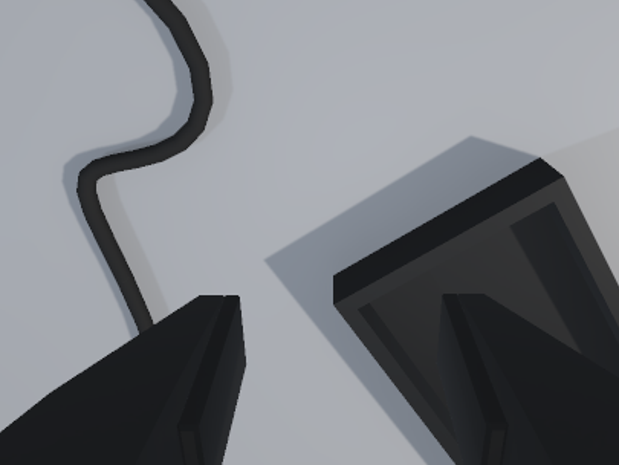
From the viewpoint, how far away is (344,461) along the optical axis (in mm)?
261

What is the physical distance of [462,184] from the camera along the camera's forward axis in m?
0.198

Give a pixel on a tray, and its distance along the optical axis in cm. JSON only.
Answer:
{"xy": [505, 273], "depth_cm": 21.0}

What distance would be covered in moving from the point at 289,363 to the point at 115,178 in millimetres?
108

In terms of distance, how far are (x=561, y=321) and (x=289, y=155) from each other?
0.441ft

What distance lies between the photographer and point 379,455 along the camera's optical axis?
259mm

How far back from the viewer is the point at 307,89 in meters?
0.185

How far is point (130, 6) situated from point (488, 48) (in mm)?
122

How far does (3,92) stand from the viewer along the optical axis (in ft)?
0.622

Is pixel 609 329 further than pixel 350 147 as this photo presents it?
Yes

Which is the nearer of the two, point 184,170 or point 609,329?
point 184,170

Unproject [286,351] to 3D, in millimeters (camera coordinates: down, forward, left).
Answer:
(52, 234, 10)

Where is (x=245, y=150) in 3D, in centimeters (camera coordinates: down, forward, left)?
(-3.0, 19.6, 2.4)

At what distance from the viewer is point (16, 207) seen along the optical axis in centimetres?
20.9

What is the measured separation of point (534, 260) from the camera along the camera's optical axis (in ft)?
0.681

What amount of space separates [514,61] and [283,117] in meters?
0.083

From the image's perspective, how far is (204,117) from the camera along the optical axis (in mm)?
185
